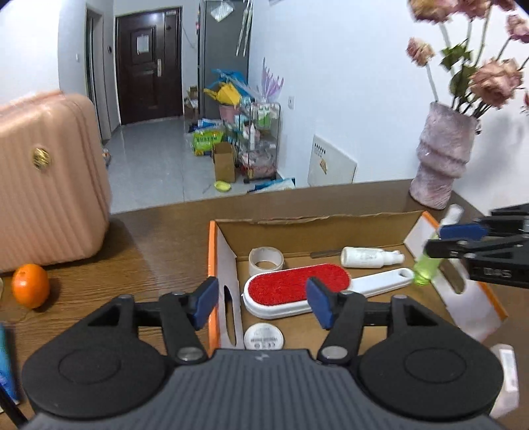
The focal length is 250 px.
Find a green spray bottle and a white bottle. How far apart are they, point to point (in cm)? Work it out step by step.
Green spray bottle: pixel (427, 273), depth ≈ 28.7 cm
White bottle: pixel (372, 257), depth ≈ 31.3 cm
Difference across the image ≈ 8.6 cm
Depth difference = 31.3 - 28.7 = 2.6 cm
Total distance = √(difference across the image² + depth difference²) = √(8.6² + 2.6²) = 9.0 cm
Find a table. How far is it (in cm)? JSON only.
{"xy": [155, 264], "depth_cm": 31.9}
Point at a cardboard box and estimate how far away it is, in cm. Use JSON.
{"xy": [316, 221], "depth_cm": 31.6}
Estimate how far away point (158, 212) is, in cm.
41.8
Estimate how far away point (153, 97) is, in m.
3.649
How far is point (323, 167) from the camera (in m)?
1.348
